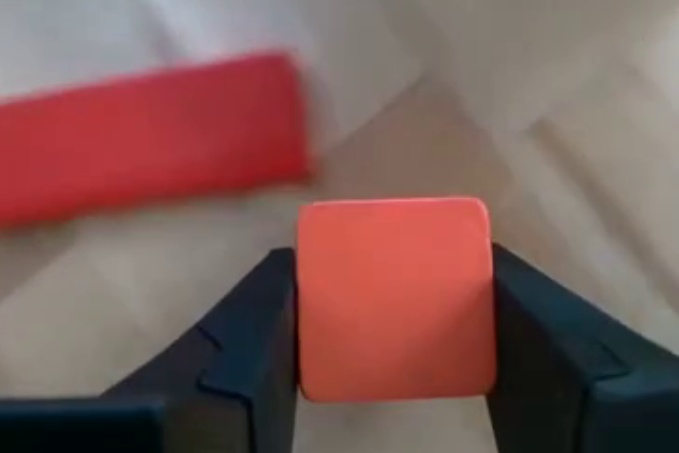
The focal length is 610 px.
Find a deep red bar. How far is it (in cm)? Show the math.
Pixel: (187, 131)
Edges: (107, 83), (128, 204)
Span in the image = sqrt((128 - 107)^2 + (204 - 83)^2) = 123 px
Actual span: about 2.5 cm
Depth = focal length * actual span / span in the image = 610 * 2.5 / 123 = 12.4 cm
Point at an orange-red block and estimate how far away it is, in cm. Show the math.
Pixel: (394, 254)
Edges: (391, 199), (398, 397)
Span in the image = sqrt((398 - 391)^2 + (397 - 199)^2) = 198 px
Actual span: about 3.0 cm
Depth = focal length * actual span / span in the image = 610 * 3.0 / 198 = 9.2 cm
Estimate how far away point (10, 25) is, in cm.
14.2
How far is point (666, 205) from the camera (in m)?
0.121
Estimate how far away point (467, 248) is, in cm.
9.3
